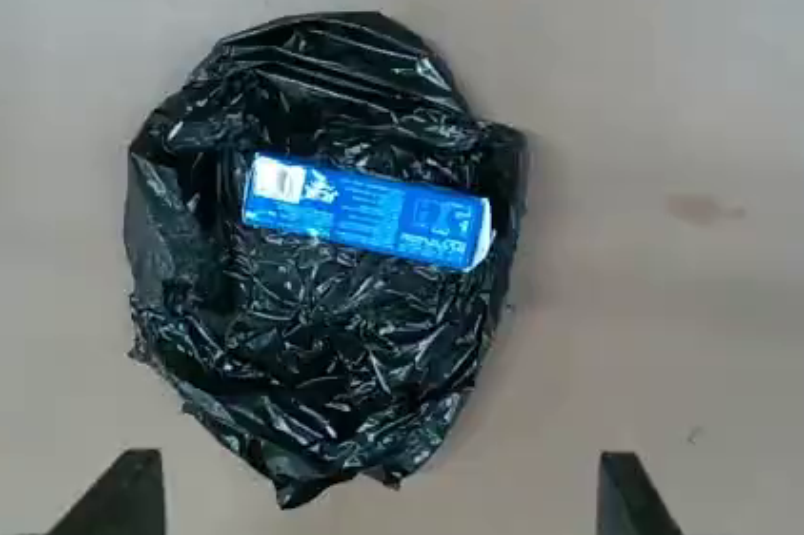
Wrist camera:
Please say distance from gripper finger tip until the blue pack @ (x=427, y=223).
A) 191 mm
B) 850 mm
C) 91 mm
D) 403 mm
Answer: D) 403 mm
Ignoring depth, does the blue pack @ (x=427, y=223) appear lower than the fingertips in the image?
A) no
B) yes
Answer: A) no
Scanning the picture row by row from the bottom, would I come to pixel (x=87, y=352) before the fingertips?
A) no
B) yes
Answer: A) no
